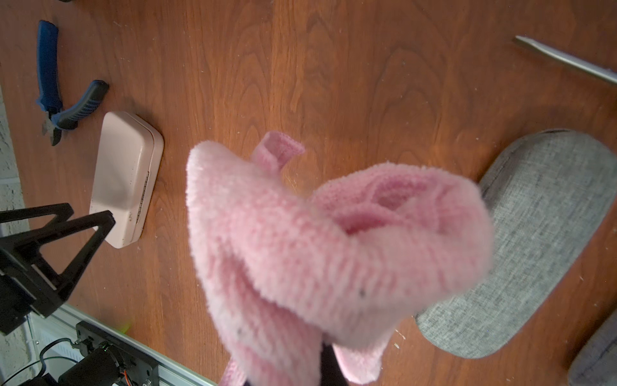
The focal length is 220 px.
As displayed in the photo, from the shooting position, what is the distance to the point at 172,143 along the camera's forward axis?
0.260 metres

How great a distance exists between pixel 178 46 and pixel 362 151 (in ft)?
0.726

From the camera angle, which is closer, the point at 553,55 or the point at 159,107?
the point at 553,55

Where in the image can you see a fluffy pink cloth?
(334, 241)

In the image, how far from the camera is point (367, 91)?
0.181m

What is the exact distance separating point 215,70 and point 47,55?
0.279m

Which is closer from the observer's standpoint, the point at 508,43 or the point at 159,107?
the point at 508,43

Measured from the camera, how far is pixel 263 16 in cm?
19.8

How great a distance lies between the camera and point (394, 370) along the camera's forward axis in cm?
22.0

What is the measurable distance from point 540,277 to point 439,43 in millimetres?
163

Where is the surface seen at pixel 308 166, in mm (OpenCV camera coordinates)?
(7, -23, 210)

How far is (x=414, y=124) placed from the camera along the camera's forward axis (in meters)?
0.174

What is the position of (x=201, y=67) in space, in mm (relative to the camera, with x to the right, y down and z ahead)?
(-105, -122, 227)

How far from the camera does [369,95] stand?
181 millimetres

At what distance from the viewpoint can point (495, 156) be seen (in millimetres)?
161

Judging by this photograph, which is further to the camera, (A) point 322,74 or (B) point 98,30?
(B) point 98,30

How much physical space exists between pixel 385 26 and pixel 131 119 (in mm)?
281

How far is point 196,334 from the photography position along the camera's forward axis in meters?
0.312
